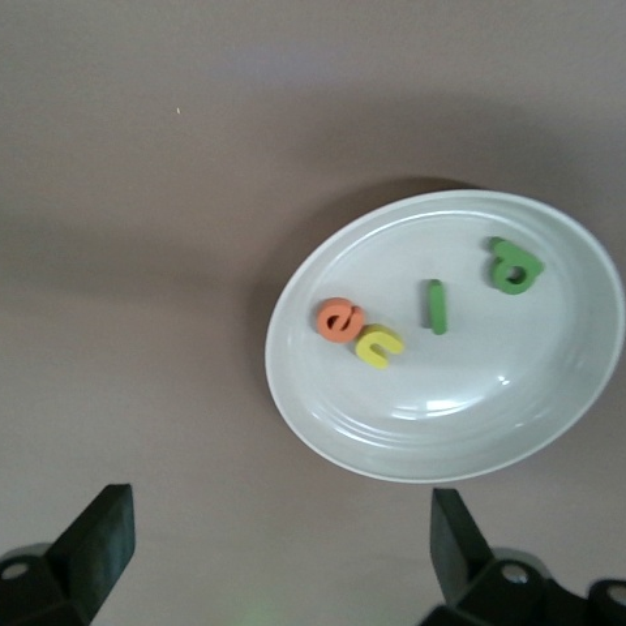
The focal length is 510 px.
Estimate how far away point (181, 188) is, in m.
0.256
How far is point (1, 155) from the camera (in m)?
0.246
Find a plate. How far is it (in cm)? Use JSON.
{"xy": [475, 397], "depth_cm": 32.5}
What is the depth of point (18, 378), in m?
0.317
